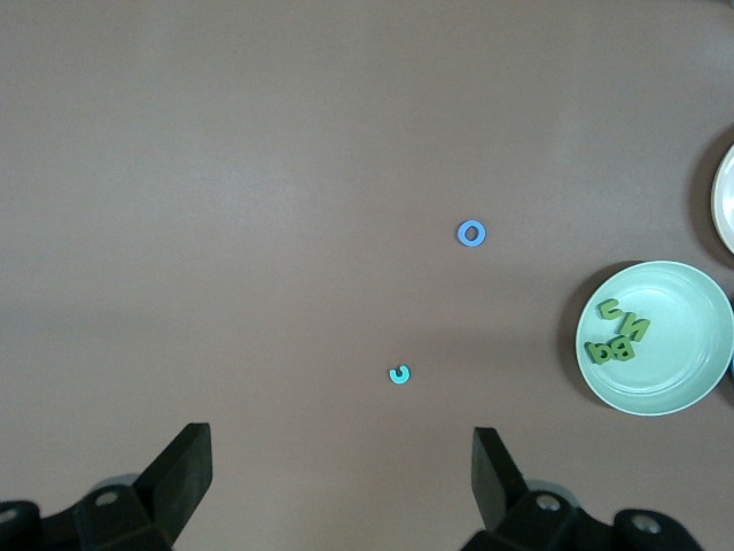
How much distance lies between the surface at (x=179, y=418) and the green plate at (x=677, y=378), point to point? roughly 657 millimetres
How far is the surface at (x=80, y=481) from the surface at (x=289, y=502)? roughly 288 millimetres
I want to know how far the green plate at (x=677, y=378) is from the camera. roughly 571 millimetres
Checking: how far is the surface at (x=588, y=439) from my camera right now? roughly 592 millimetres
the depth at the surface at (x=710, y=132)? roughly 546 millimetres
Depth of the surface at (x=357, y=280) from the viewer? roughly 571 millimetres
Let me know the depth of the surface at (x=693, y=459). roughly 595 millimetres
